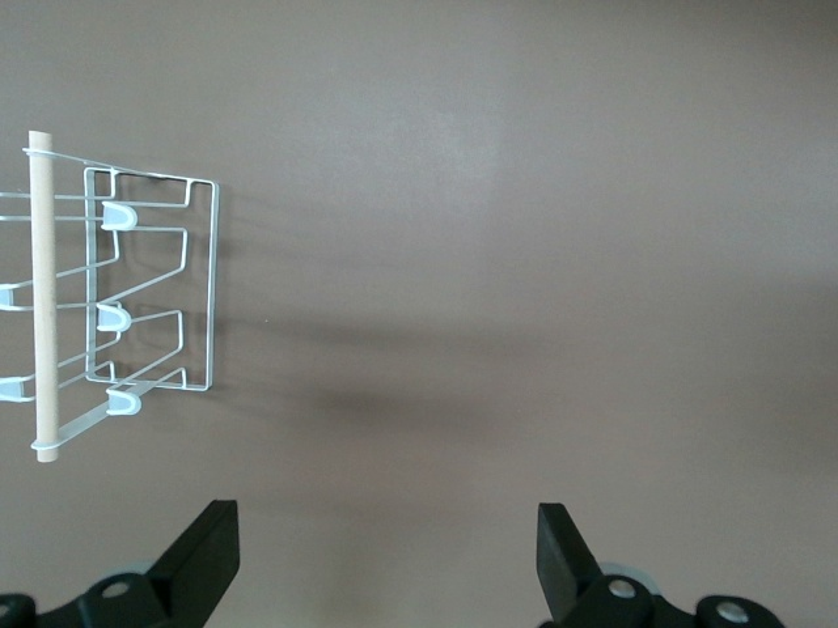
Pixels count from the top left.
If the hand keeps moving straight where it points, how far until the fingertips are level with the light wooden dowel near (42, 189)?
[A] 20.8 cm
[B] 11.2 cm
A
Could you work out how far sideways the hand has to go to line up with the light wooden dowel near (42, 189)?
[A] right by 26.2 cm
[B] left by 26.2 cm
B
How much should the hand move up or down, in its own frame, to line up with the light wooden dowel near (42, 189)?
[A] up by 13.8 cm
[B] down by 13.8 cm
A
